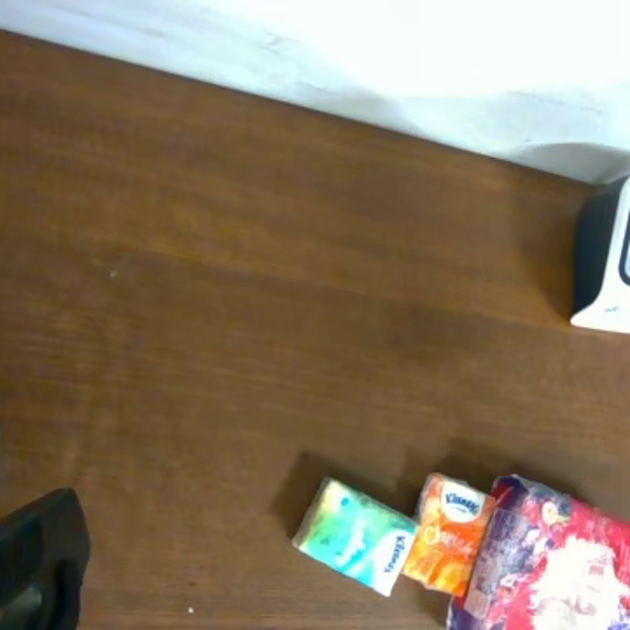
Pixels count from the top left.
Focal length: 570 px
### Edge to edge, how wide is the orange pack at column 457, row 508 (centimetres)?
5 cm

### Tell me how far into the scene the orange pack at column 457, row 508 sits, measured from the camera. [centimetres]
42 cm

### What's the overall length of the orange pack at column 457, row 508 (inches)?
3 in

